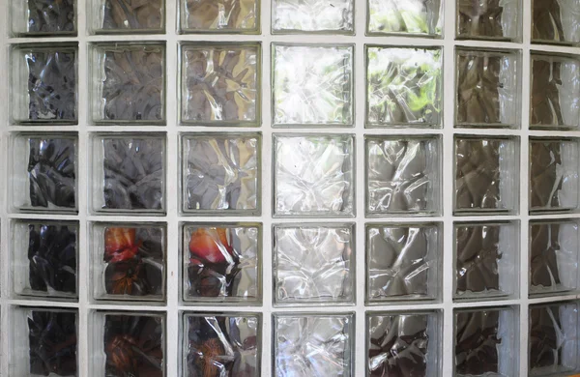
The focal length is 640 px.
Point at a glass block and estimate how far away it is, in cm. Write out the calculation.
Location: (312, 84)
Edge pixels: (273, 72), (353, 100)
Size in the image = √((353 − 273)² + (100 − 72)²) = 85 px
True size ≈ 20.0 cm
Distance from the camera = focal length × true size ÷ size in the image = 640 × 20.0 ÷ 85 = 150.6 cm
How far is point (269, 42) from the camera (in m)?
1.483
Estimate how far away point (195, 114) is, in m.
1.506
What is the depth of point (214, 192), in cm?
151.2
